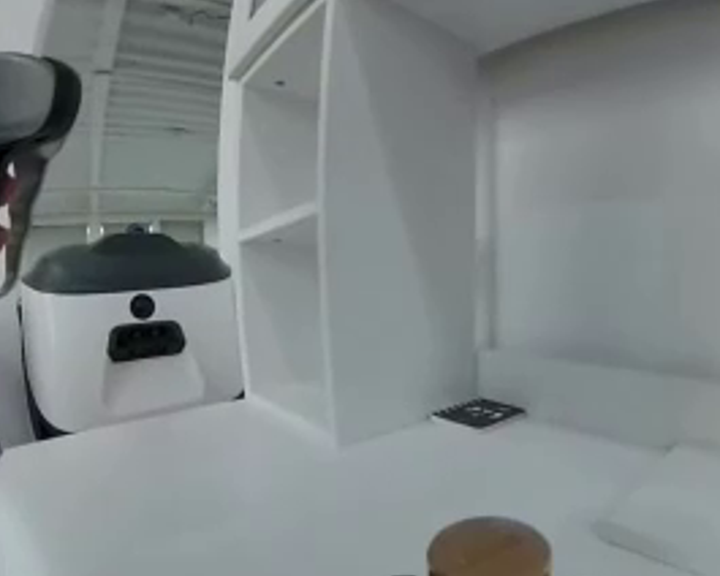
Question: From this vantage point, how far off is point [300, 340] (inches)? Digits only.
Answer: 27.3

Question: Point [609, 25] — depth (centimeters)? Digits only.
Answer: 41.4

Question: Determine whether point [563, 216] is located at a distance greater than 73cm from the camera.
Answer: no

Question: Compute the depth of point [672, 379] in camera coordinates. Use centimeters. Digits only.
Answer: 32.2

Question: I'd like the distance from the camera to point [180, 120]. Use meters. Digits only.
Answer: 3.811

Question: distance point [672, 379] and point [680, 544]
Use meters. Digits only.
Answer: 0.207

